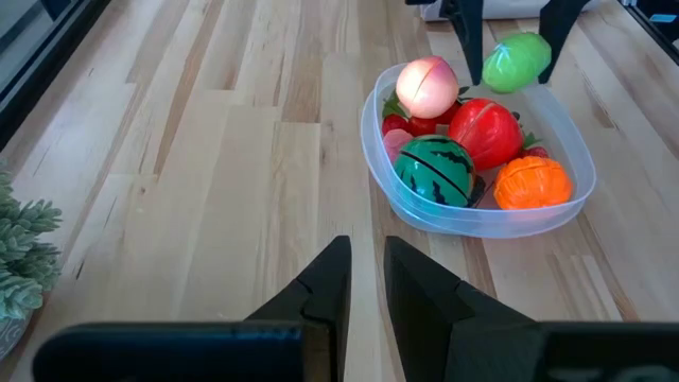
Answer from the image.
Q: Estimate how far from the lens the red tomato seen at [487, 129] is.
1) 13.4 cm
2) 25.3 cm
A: 2) 25.3 cm
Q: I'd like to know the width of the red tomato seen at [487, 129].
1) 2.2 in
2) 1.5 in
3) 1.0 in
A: 1) 2.2 in
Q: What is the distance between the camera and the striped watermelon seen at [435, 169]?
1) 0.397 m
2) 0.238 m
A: 2) 0.238 m
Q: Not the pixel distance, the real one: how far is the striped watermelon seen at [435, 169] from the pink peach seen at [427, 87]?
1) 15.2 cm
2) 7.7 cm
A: 2) 7.7 cm
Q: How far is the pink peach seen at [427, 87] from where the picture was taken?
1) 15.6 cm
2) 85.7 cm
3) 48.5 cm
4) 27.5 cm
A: 4) 27.5 cm
